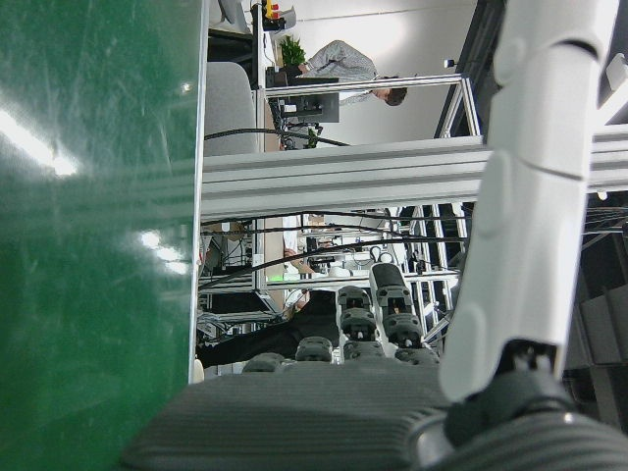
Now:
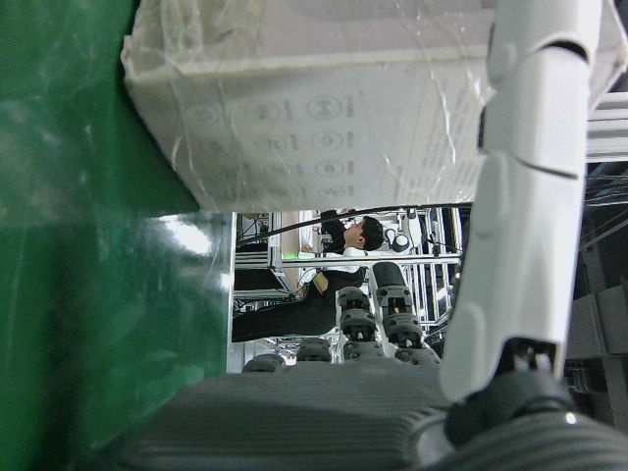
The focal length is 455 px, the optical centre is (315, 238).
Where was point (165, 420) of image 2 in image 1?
on the gripper
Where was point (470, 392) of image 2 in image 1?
on the gripper
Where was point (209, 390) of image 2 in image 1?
on the gripper
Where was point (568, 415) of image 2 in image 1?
on the gripper
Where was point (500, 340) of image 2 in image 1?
on the gripper
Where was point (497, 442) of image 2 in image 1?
on the gripper
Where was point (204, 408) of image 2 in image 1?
on the gripper
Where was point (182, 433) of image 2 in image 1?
on the gripper
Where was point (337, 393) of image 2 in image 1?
on the gripper
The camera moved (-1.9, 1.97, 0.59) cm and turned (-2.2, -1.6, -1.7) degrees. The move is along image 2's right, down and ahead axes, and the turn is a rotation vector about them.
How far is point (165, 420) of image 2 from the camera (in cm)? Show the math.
In image 1: it moves with the camera, so can't triangulate
Estimated depth: about 9.0 cm
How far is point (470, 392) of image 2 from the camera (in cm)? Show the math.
In image 1: it moves with the camera, so can't triangulate
Estimated depth: about 7.0 cm
